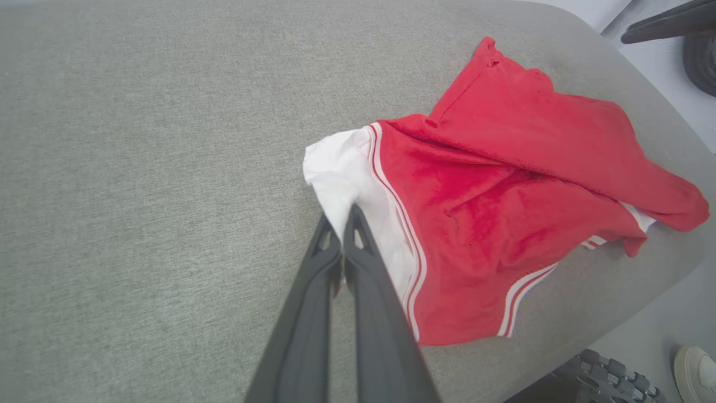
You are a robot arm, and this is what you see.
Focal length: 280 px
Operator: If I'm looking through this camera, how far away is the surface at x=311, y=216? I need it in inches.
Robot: approx. 8.2 in
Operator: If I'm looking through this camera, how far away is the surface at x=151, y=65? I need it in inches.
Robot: approx. 9.6 in
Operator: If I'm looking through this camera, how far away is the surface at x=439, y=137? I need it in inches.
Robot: approx. 9.3 in
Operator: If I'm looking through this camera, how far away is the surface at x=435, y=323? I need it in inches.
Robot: approx. 7.5 in
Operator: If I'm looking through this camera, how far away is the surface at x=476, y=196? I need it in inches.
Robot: approx. 9.2 in
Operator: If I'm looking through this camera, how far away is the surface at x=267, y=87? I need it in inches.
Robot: approx. 10.0 in
